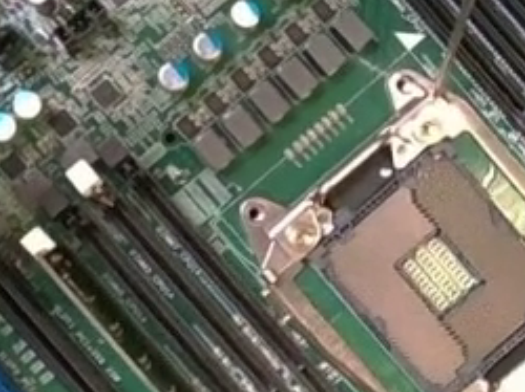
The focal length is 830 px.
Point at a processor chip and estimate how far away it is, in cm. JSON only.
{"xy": [431, 263], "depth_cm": 23.7}
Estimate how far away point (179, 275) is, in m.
0.233
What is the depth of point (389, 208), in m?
0.236
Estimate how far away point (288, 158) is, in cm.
23.8
